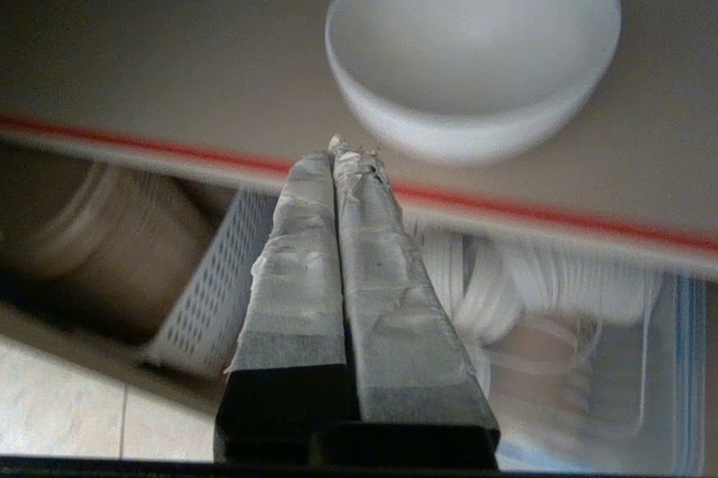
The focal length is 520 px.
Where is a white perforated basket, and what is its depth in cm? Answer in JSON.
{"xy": [207, 286], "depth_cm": 54.6}
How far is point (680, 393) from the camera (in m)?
0.34
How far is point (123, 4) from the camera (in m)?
0.39
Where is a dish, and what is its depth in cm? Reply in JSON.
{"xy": [471, 38], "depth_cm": 27.0}
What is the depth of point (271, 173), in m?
0.28
